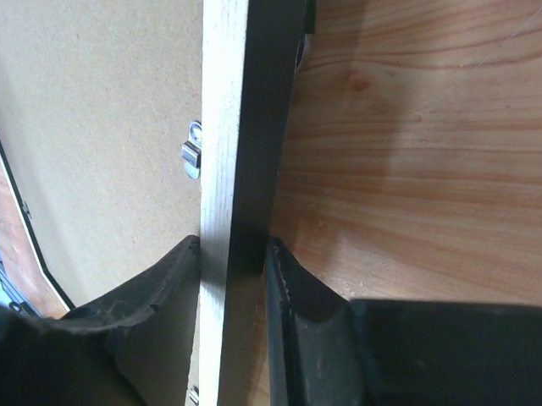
depth from camera for the spot at pixel (251, 27)
[a] 4.3 cm
[b] 9.5 cm
[c] 2.0 cm
[d] 20.8 cm
=> [b]
depth from camera for the spot at pixel (109, 160)
[a] 11.9 cm
[b] 49.3 cm
[c] 24.2 cm
=> [c]
depth from camera for the spot at pixel (421, 184)
[a] 23.2 cm
[b] 12.9 cm
=> [b]
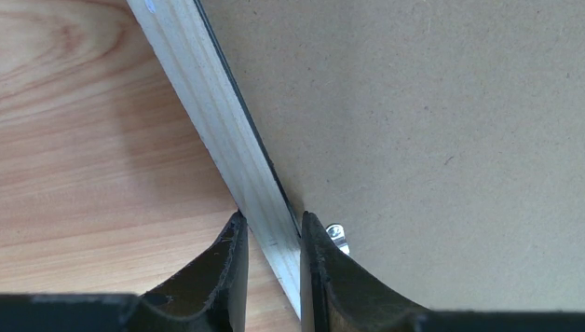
depth from camera for the spot at pixel (154, 272)
[a] 16.3 cm
[b] 8.5 cm
=> [a]
depth from camera for the spot at pixel (217, 46)
[a] 12.1 cm
[b] 6.8 cm
[c] 21.6 cm
[d] 3.8 cm
=> [a]
depth from camera for the spot at pixel (539, 283)
[a] 21.4 cm
[b] 8.5 cm
[c] 5.4 cm
[d] 13.5 cm
=> [a]
